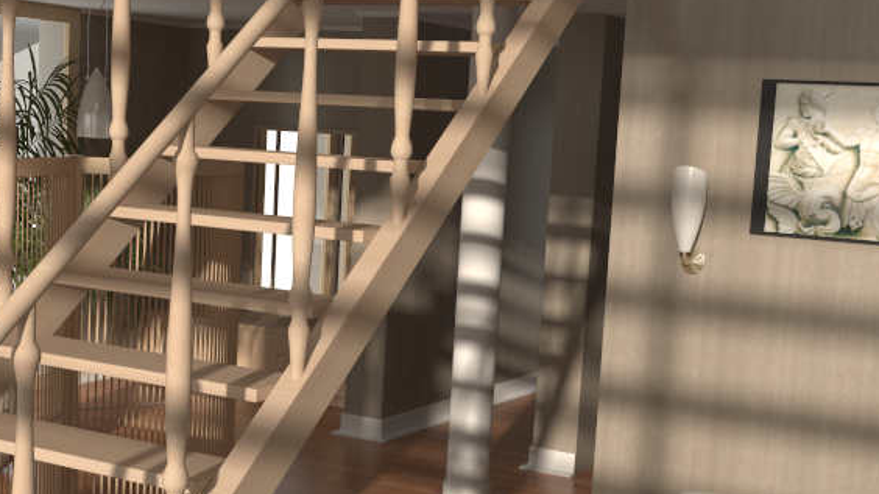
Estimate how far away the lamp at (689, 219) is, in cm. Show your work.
Endpoints: (691, 166), (686, 272)
Actual size ≈ 34.3 cm
Apparent size = √((691 - 686)² + (272 - 166)²) = 106 px
Focal length ≈ 1380 px
Depth = focal length × actual size / apparent size = 1380 × 34.3 / 106 = 446.5 cm
